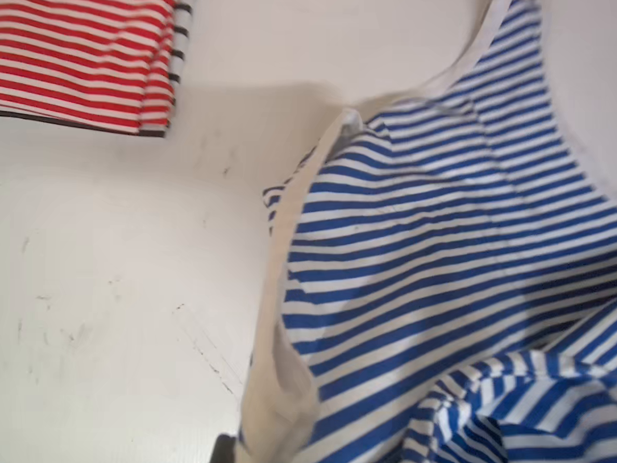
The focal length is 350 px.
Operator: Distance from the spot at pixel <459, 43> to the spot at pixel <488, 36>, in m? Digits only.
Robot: 0.023
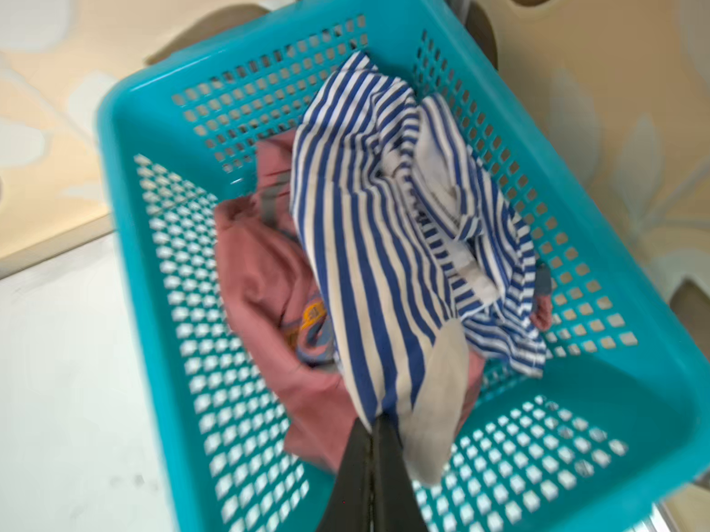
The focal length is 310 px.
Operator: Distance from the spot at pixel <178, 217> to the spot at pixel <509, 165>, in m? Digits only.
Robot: 0.241
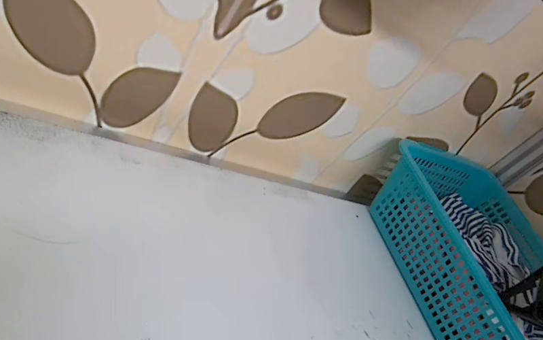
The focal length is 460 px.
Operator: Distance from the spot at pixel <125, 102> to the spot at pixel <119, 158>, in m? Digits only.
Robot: 0.068
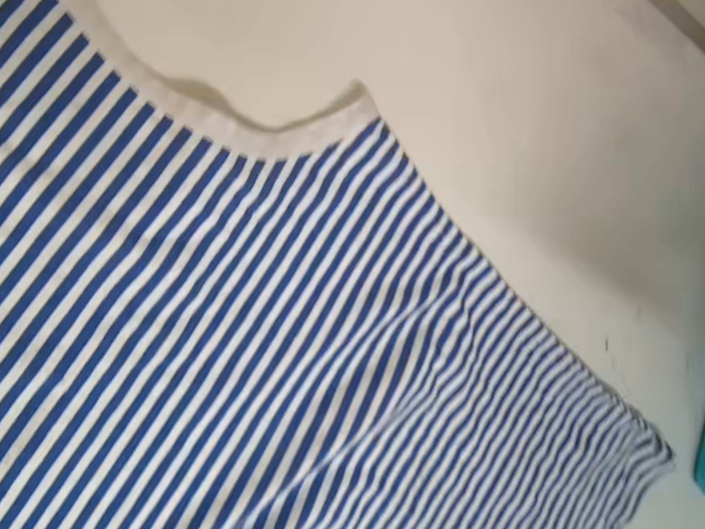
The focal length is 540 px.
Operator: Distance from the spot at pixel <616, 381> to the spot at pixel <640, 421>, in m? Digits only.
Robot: 0.041
